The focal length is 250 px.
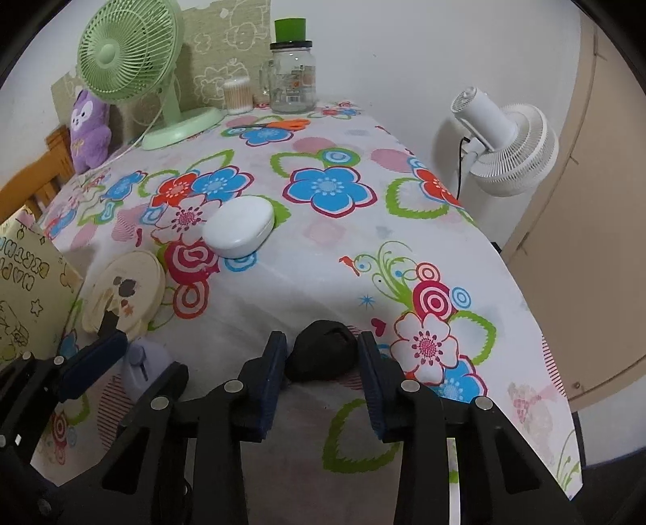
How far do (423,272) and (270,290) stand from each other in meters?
0.100

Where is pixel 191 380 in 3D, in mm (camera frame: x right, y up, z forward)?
(-70, -56, 113)

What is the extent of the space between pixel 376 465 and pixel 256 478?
0.056 metres

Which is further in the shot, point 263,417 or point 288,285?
point 288,285

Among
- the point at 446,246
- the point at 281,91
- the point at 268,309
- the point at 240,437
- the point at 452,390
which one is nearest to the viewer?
the point at 240,437

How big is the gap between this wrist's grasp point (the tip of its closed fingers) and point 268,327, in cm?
3.1

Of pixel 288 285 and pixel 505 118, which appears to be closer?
pixel 288 285

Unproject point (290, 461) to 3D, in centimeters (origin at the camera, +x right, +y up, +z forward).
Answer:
(-1.4, -8.5, 9.1)

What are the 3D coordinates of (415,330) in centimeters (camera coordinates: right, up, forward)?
(5.4, -3.0, 13.1)

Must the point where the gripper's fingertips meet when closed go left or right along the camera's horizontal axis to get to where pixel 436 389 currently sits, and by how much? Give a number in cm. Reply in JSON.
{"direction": "right", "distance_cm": 5.9}

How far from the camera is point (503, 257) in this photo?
3.356 feet

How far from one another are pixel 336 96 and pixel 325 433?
61.3cm

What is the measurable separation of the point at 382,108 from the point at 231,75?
370 mm

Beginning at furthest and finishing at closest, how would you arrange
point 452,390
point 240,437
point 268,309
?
point 268,309, point 452,390, point 240,437

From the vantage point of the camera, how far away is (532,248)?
827mm

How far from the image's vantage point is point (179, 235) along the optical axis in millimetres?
180

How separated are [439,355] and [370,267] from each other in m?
0.070

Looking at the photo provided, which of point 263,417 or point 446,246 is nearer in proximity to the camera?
point 263,417

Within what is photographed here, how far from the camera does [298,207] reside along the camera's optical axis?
0.196 m

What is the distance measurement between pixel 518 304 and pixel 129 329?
0.268 metres

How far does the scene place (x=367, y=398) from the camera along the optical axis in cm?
9.1

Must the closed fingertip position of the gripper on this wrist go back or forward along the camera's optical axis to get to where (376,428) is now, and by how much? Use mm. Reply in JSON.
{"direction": "back", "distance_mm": 57}

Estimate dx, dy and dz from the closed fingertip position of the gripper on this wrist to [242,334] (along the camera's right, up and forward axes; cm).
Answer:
(-4.5, 0.4, 0.1)

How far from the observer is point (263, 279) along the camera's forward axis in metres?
0.153

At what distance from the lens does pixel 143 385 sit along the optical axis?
10.0 cm

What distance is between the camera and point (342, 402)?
0.109m

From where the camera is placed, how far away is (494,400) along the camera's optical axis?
0.333 feet
